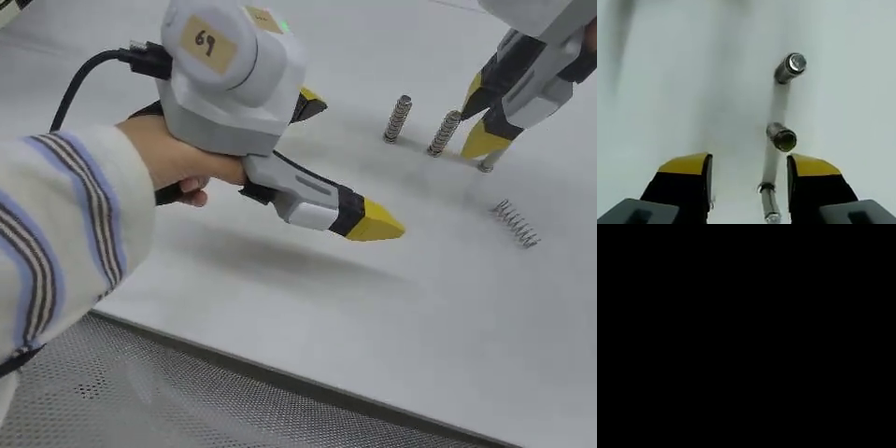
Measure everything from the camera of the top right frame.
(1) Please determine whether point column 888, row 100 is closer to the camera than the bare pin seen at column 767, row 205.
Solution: No
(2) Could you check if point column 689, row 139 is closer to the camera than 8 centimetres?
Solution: No
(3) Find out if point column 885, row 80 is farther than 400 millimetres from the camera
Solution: No
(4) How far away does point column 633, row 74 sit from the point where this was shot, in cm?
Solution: Roughly 18.4 centimetres
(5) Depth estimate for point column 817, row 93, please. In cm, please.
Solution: Roughly 18.6 centimetres
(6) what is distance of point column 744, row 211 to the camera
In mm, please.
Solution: Roughly 189 millimetres
